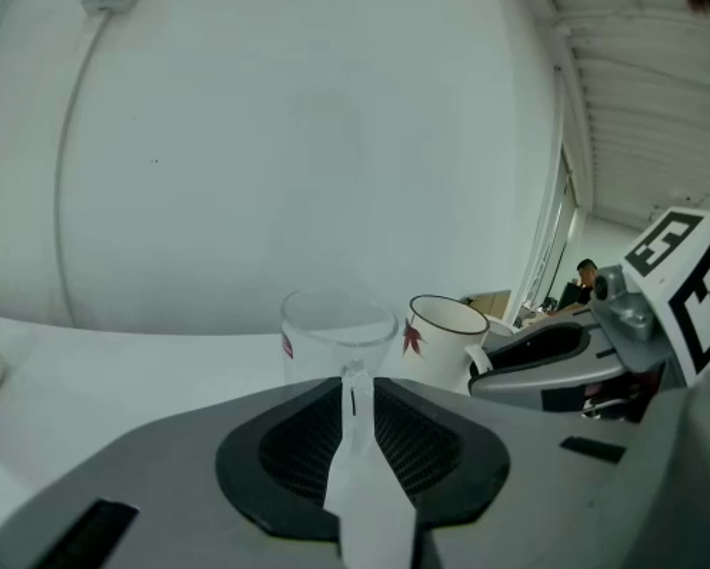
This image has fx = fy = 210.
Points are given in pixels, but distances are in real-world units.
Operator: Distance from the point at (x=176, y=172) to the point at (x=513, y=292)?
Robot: roughly 60.6 inches
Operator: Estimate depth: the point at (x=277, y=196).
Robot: roughly 12.8 inches
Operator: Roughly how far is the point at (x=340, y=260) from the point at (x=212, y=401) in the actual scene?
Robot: roughly 13.0 inches
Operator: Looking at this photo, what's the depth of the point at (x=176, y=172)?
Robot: roughly 9.2 inches
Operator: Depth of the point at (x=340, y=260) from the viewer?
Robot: roughly 17.1 inches
